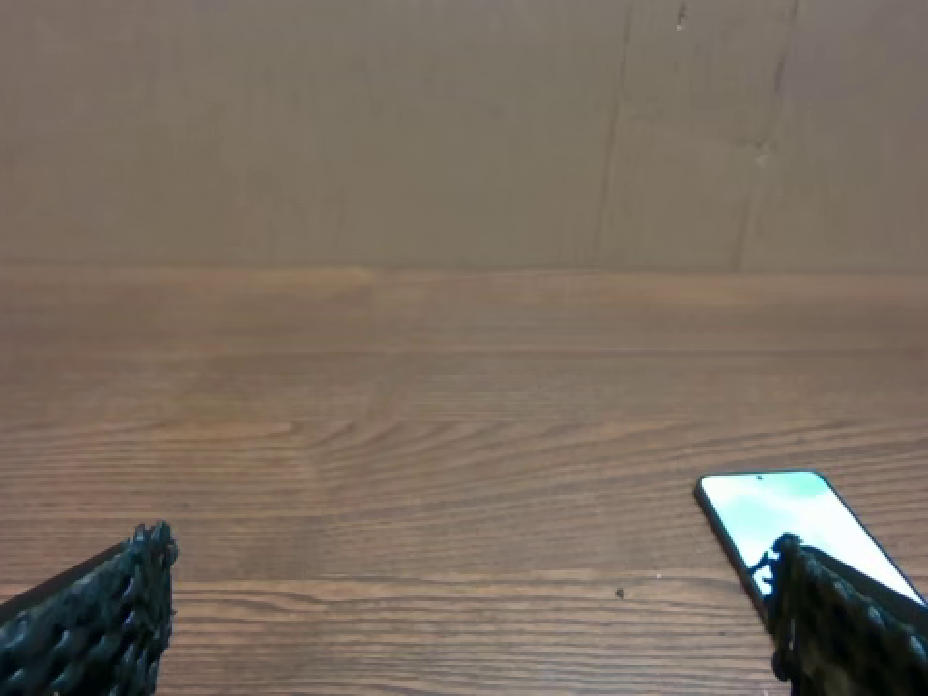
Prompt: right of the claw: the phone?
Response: Yes

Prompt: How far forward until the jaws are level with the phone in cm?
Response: 19.6 centimetres

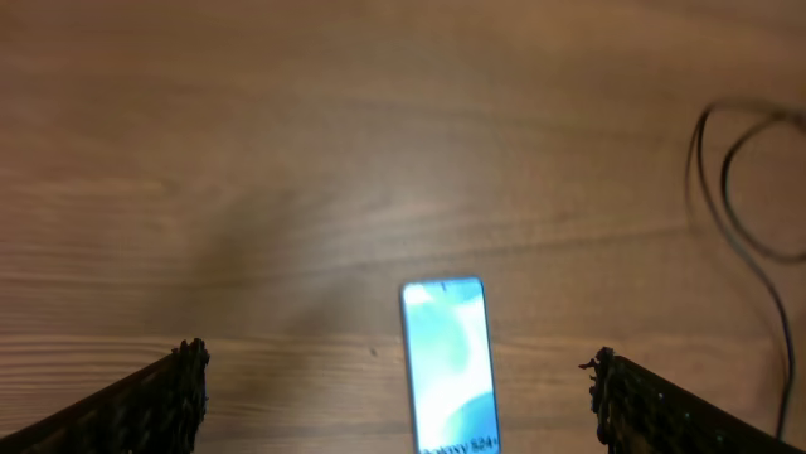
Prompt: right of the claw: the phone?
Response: Yes

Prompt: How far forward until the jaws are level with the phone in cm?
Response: 20.1 centimetres

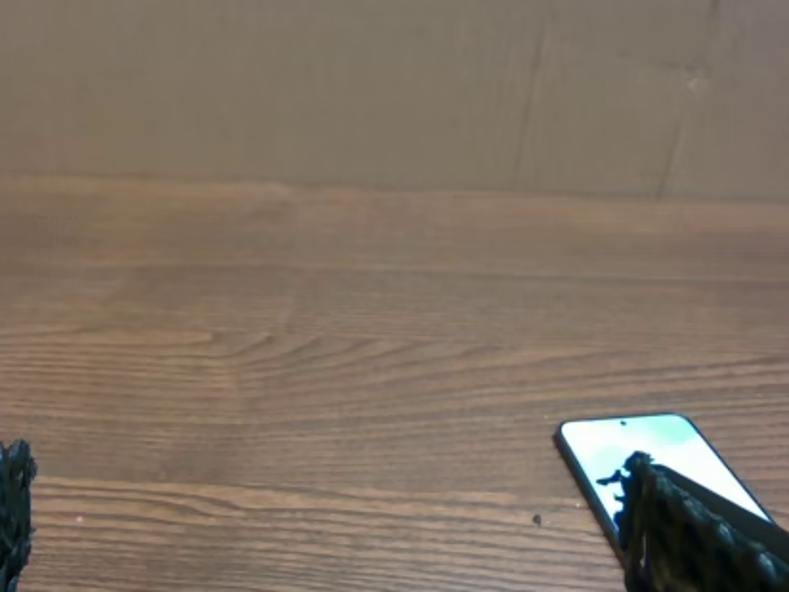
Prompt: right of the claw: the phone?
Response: Yes

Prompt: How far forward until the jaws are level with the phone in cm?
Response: 17.8 centimetres

